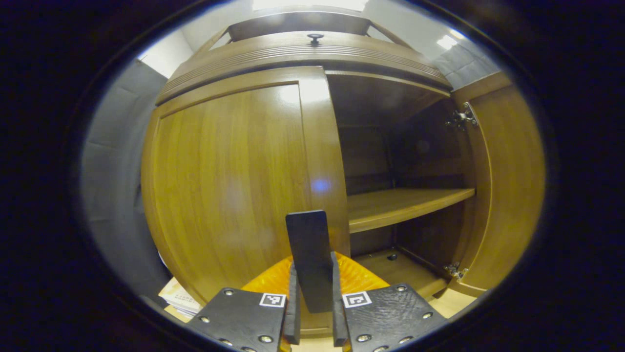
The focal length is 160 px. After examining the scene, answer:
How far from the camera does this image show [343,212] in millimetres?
146

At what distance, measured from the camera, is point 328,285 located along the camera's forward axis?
100 millimetres

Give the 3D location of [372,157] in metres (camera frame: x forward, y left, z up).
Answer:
(0.495, -0.208, 0.077)

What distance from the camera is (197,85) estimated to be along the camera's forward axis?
0.150 m

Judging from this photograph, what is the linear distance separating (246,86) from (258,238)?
0.196 metres

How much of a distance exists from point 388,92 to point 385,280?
54.2cm

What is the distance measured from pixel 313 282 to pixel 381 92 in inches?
13.20

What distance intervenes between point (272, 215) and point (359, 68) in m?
0.258

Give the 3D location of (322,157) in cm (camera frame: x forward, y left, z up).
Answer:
(15.2, -1.1, 2.2)

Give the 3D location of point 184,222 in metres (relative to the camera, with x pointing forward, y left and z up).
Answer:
(0.135, 0.151, -0.060)

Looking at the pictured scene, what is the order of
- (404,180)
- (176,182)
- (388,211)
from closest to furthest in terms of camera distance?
1. (176,182)
2. (388,211)
3. (404,180)

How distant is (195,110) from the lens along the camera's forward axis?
0.455 ft

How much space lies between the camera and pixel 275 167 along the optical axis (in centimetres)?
14.9

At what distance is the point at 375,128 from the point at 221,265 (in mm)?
575

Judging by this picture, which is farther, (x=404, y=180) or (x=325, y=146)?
(x=404, y=180)

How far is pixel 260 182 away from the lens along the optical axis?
14.7 centimetres

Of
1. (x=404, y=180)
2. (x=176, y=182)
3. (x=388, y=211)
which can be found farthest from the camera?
(x=404, y=180)

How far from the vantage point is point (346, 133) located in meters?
0.482

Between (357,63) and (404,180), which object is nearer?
(357,63)

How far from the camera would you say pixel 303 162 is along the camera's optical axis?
151 millimetres

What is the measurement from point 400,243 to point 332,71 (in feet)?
2.076

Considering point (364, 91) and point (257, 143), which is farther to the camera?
point (364, 91)

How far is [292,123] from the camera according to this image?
152 mm
